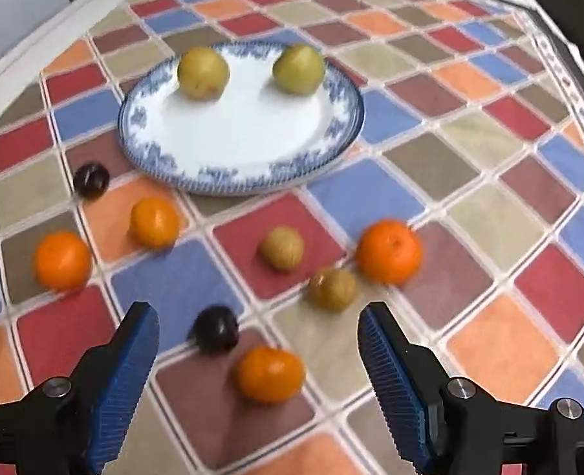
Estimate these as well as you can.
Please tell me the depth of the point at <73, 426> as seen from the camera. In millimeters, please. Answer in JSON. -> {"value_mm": 66}
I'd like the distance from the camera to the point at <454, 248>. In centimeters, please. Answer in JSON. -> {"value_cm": 26.9}
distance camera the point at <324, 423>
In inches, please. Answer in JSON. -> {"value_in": 7.9}
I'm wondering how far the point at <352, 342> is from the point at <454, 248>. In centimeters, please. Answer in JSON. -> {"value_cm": 10.4}
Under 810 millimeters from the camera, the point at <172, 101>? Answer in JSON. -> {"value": true}
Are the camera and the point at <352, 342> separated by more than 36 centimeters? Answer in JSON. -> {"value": false}
